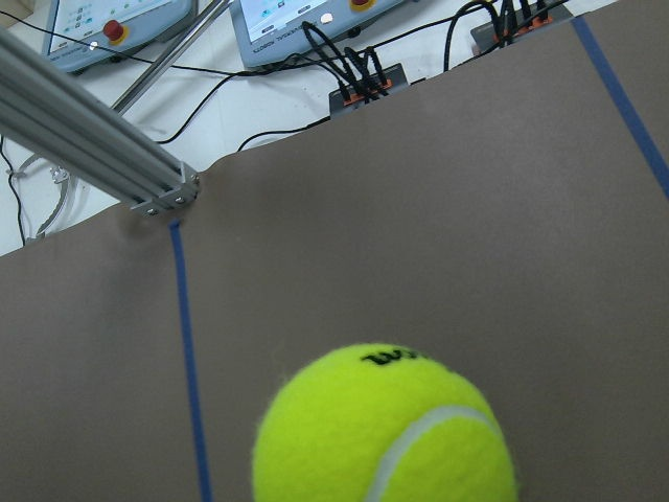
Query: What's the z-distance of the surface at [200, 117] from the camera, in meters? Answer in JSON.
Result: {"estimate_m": 0.664}
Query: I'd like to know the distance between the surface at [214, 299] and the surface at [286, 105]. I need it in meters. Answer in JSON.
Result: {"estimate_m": 0.298}
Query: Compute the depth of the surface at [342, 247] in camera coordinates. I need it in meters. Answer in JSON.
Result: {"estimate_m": 0.406}
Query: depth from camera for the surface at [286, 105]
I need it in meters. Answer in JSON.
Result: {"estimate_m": 0.618}
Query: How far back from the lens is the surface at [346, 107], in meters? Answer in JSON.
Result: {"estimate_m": 0.544}
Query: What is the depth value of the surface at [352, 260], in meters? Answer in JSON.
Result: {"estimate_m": 0.399}
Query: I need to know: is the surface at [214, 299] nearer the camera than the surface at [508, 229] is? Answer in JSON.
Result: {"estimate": false}
